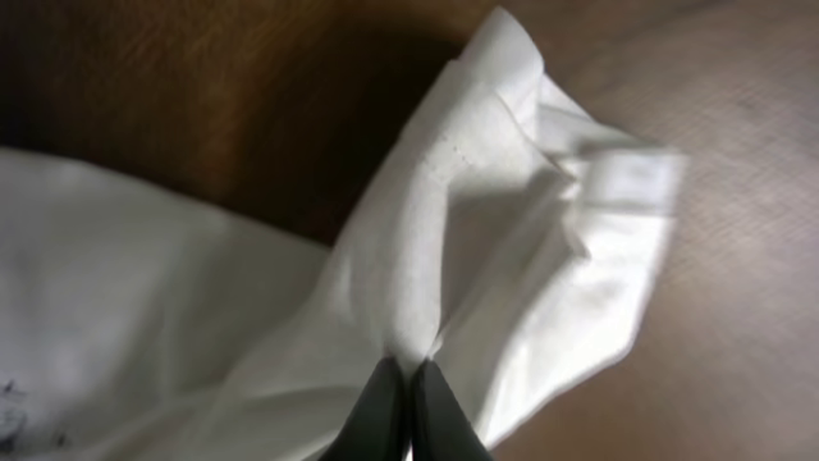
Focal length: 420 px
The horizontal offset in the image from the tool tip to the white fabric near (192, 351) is 8.7 cm to the left.
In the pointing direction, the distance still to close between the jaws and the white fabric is 6.0 cm.
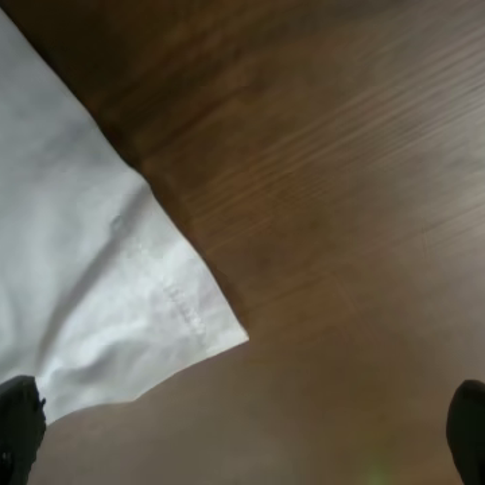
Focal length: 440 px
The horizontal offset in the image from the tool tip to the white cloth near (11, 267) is 8.7 cm to the left.
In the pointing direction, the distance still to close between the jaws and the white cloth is 7.0 cm.
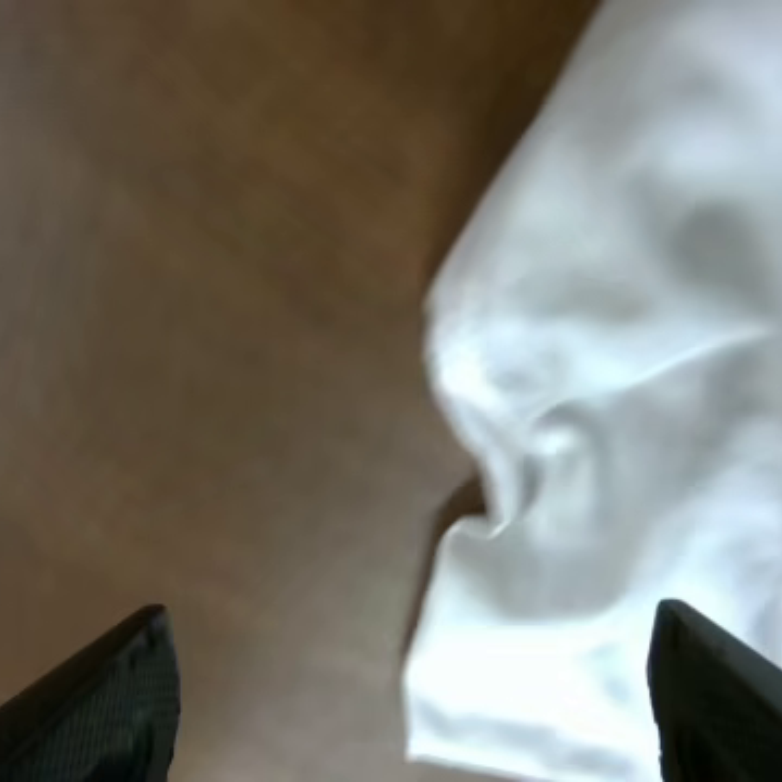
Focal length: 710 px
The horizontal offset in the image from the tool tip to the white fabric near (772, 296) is 7.4 cm to the right.
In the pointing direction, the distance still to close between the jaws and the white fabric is 6.9 cm.
